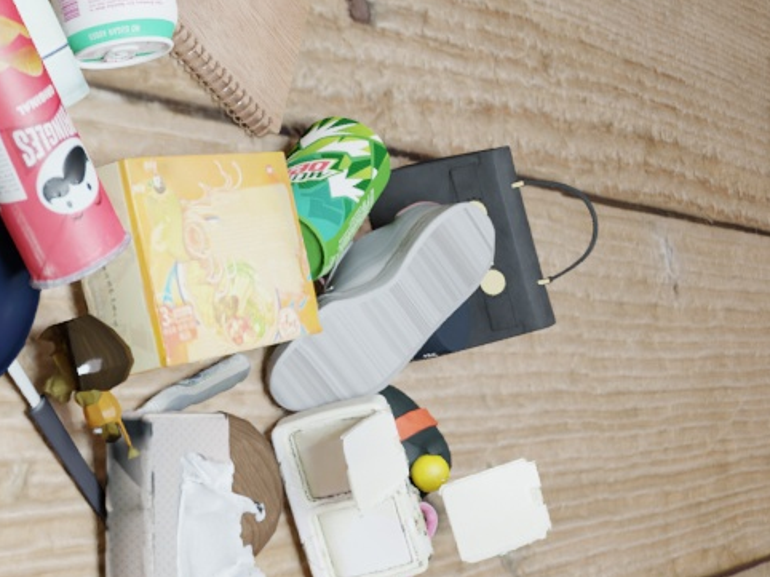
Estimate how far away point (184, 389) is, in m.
1.05
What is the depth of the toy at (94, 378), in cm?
95.5
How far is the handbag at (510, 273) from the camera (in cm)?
131.6
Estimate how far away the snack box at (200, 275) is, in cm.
106.3
